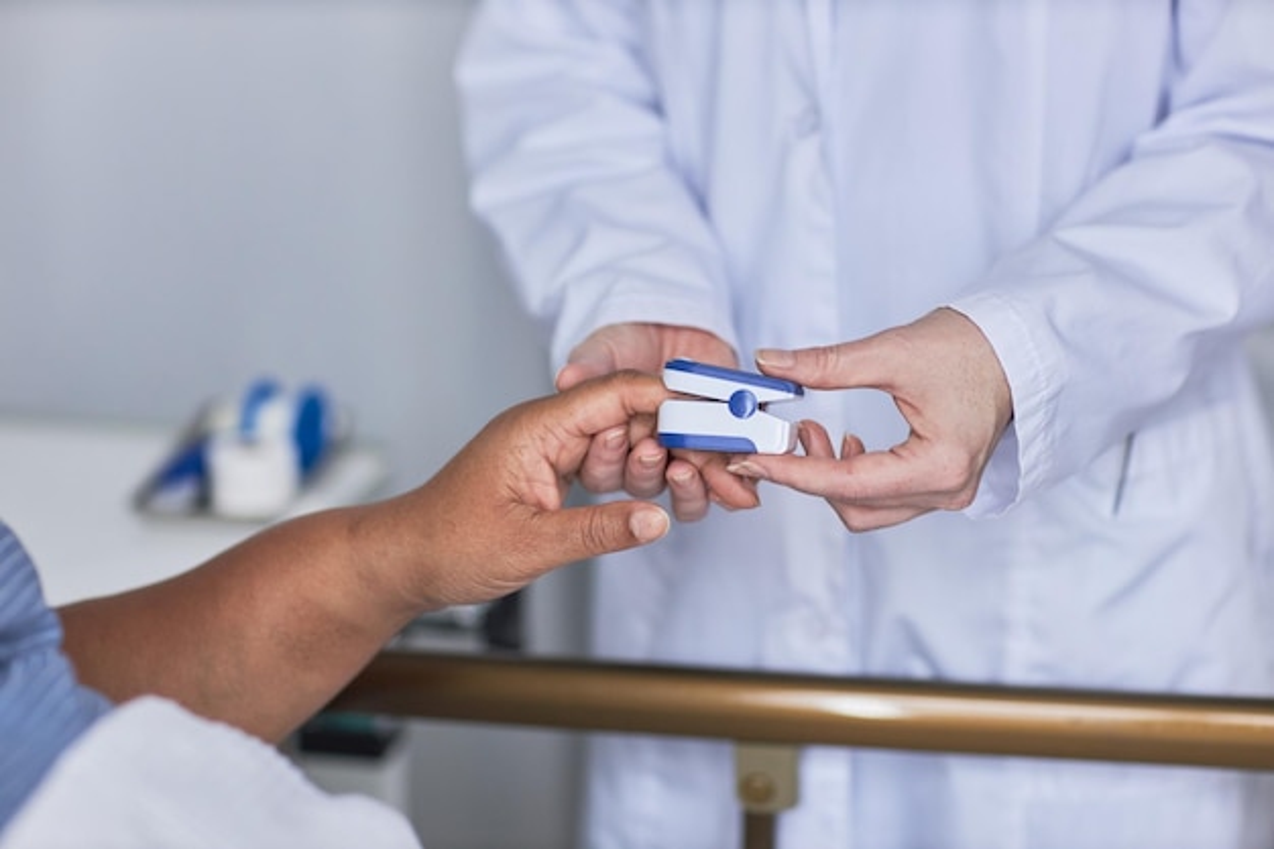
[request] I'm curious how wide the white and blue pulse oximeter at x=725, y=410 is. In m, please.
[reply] Approximately 0.037 meters.
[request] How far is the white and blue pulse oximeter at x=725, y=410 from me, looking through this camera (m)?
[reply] Approximately 1.205 meters.
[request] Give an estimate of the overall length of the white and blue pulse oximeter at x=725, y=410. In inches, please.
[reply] Approximately 2.4 inches.
